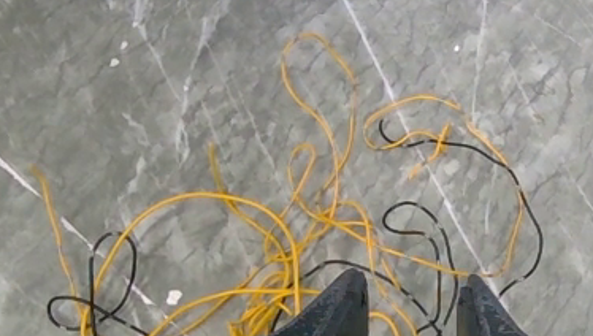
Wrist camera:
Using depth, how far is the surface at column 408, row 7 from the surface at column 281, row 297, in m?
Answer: The distance is about 0.182 m.
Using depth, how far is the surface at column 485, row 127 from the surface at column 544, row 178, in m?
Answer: The distance is about 0.043 m.
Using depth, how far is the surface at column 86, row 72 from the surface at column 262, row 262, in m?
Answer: The distance is about 0.127 m.
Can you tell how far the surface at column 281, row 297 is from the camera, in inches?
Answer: I'd estimate 12.7 in.
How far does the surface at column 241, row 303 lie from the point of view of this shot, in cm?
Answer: About 32.4 cm from the camera.
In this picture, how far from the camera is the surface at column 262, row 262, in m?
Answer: Its depth is about 0.331 m.
